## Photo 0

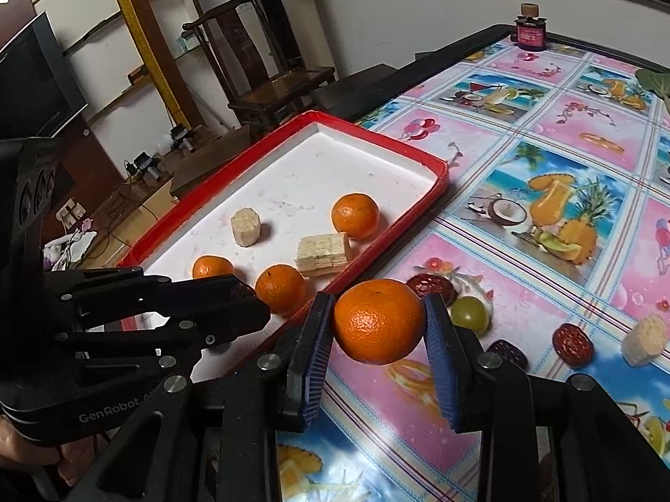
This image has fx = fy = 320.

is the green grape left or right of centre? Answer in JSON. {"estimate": "right"}
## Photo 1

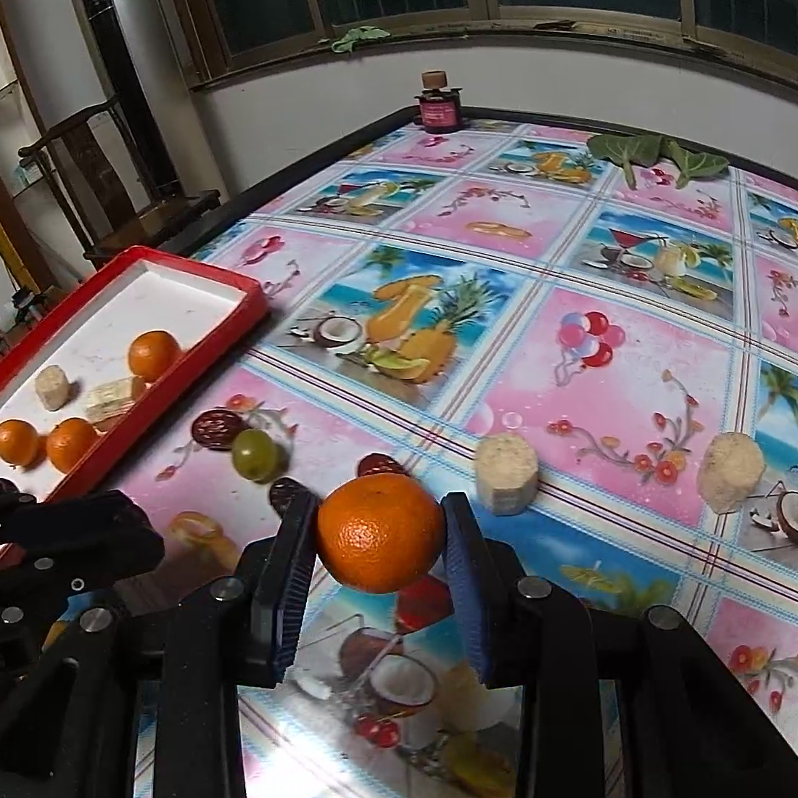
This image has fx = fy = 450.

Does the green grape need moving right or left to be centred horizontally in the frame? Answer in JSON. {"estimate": "right"}
